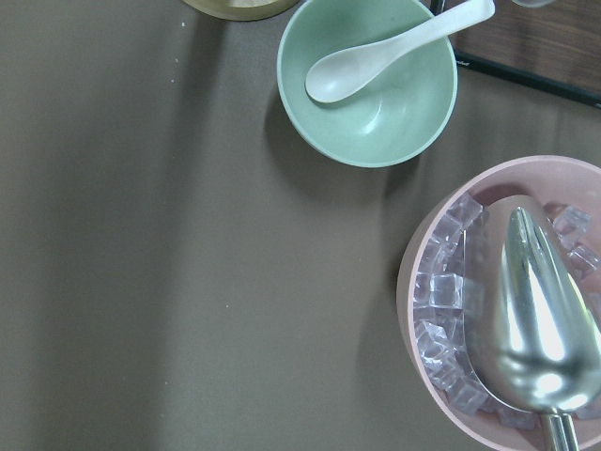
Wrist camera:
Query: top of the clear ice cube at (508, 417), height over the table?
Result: About 7.4 centimetres.
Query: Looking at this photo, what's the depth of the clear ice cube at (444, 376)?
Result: About 30.1 centimetres.
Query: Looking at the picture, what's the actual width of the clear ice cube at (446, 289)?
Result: About 2.4 centimetres.
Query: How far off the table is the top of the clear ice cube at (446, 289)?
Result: About 5.9 centimetres.
